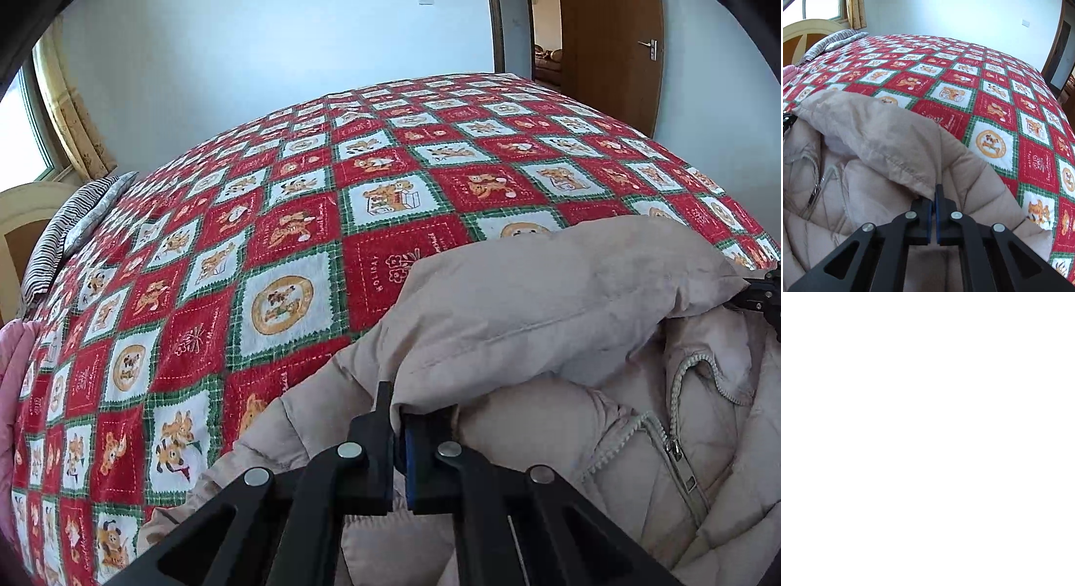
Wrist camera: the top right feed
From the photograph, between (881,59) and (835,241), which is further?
(881,59)

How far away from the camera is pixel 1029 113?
25.7 cm

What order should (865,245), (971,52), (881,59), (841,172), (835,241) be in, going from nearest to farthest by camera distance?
(865,245), (835,241), (841,172), (881,59), (971,52)

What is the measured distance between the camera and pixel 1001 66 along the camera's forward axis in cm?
43.7

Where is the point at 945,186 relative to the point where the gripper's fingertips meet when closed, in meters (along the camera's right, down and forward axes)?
(0.012, -0.004, 0.003)

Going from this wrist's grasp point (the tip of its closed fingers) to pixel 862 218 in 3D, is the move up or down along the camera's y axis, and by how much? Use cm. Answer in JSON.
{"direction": "down", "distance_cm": 2.0}

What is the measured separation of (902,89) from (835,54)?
831mm

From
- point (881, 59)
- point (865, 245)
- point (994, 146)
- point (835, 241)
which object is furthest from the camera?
point (881, 59)

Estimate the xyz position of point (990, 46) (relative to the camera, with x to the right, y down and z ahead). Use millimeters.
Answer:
(750, -1265, 1264)

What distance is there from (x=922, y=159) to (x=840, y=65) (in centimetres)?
60.4

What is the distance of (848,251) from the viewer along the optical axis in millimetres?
44

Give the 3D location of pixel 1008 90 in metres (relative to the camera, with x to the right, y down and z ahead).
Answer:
(0.216, -0.156, 0.313)

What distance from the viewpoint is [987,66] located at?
41.4 centimetres

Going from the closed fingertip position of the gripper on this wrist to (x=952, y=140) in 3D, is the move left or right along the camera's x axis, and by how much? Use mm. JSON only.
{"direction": "right", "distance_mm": 22}

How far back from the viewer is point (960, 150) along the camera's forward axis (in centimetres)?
14.9

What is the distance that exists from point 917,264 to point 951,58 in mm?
553

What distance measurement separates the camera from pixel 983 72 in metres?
0.37

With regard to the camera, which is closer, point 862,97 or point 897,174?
point 897,174

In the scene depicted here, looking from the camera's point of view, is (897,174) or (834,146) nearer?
(897,174)

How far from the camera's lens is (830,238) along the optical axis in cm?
9.1

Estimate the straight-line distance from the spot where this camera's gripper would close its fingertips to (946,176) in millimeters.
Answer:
21

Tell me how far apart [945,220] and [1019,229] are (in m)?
0.09

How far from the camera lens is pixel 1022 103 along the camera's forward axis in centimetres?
28.2

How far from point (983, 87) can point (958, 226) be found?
322mm

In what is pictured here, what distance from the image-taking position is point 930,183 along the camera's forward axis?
10.4cm

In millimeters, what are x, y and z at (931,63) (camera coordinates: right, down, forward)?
(5, -262, 379)
